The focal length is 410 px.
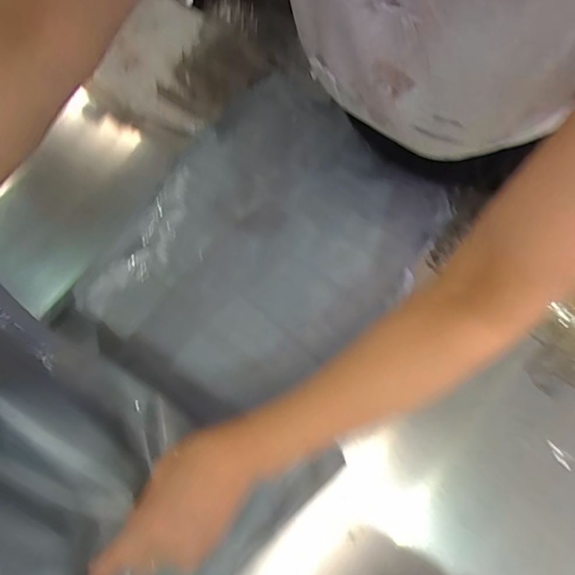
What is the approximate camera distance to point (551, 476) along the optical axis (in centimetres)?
47.4

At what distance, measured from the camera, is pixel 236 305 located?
1.647ft

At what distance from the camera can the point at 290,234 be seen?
522 mm

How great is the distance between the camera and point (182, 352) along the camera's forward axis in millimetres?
491

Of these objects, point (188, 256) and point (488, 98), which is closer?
point (488, 98)

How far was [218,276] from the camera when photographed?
51.4cm

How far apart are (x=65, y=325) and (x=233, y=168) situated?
0.290 m

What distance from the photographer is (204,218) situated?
0.534 meters

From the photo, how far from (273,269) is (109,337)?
21.3 centimetres

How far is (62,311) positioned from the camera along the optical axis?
0.516 m

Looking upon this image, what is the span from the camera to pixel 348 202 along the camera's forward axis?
548mm

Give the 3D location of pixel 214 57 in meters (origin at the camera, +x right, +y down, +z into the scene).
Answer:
(-0.114, -0.361, 0.650)

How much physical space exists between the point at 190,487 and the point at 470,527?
1.211 feet

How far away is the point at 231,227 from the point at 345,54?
10.85 inches

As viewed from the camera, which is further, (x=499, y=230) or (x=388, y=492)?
(x=388, y=492)

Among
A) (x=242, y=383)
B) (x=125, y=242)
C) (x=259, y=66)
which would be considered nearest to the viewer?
(x=242, y=383)

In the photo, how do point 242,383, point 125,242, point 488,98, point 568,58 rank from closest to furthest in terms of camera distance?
point 568,58 < point 488,98 < point 242,383 < point 125,242

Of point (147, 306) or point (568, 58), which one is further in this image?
point (147, 306)

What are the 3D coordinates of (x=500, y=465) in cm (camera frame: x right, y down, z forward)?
(25.9, 21.6, 50.3)

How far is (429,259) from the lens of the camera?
1.766 ft

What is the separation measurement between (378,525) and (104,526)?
334 millimetres

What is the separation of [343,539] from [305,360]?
0.229 meters

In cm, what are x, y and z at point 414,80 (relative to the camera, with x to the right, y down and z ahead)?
(9.0, -14.7, 29.3)
